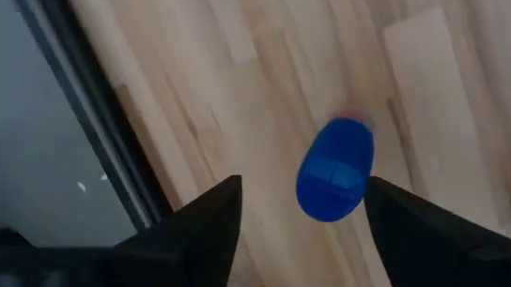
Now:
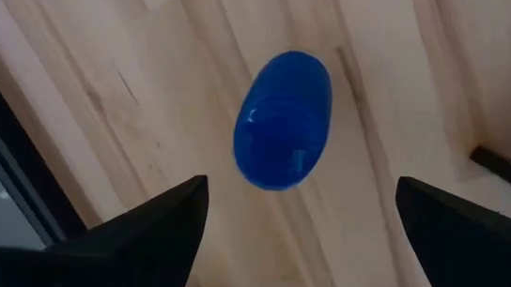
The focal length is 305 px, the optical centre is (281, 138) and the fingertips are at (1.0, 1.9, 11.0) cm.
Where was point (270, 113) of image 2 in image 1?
[324, 169]
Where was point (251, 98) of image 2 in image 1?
[311, 155]
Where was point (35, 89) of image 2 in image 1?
[151, 120]
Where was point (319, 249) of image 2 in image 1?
[365, 267]
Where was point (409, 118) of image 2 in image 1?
[452, 161]
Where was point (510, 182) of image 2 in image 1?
out of view
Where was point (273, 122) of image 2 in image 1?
[326, 176]
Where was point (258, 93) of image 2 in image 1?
[316, 153]
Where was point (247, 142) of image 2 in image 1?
[306, 188]
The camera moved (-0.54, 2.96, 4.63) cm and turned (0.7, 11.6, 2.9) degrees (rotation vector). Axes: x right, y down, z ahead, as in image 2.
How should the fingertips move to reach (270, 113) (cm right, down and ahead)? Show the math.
Same point in image 1: (324, 169)
Lens distortion: small
Corrected for the turn = (324, 169) rotated by (-0.7, -11.6, -2.9) degrees = (264, 172)
Disparity in y = 172 − 113 = 59 px
Pixels from centre = 172 − 138 = 34 px
Depth = (focal length × move down − pixels from centre × move ahead) ÷ disparity = (305 × 2.96 − 34 × 4.63) ÷ 59 = (902.8 − 157.42) ÷ 59 = 745.38 ÷ 59 = 12.6 cm
Right of the camera = (x − centre x) × depth ÷ focal length = (270 − 281) × 12.6 ÷ 305 = -0.5 cm
Down from the camera = (y − centre y) × depth ÷ focal length = (113 − 138) × 12.6 ÷ 305 = -1.0 cm
Offset = (right, down, depth) − fingertips = (-0.5, -1.0, 12.6) − (1.0, 1.9, 11.0) = (-1.5, -2.9, 1.6) cm
If I closed now, would that point be between the fingertips? no
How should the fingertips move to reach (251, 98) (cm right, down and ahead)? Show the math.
Same point in image 1: (311, 155)
Lens distortion: small
Corrected for the turn = (311, 155) rotated by (-0.7, -11.6, -2.9) degrees = (250, 159)
Disparity in y = 159 − 98 = 61 px
Pixels from centre = 159 − 138 = 21 px
Depth = (focal length × move down − pixels from centre × move ahead) ÷ disparity = (305 × 2.96 − 21 × 4.63) ÷ 61 = (902.8 − 97.23) ÷ 61 = 805.57 ÷ 61 = 13.2 cm
Right of the camera = (x − centre x) × depth ÷ focal length = (251 − 281) × 13.2 ÷ 305 = -1.3 cm
Down from the camera = (y − centre y) × depth ÷ focal length = (98 − 138) × 13.2 ÷ 305 = -1.7 cm
Offset = (right, down, depth) − fingertips = (-1.3, -1.7, 13.2) − (1.0, 1.9, 11.0) = (-2.3, -3.6, 2.2) cm
If I closed now, would that point be between the fingertips? no
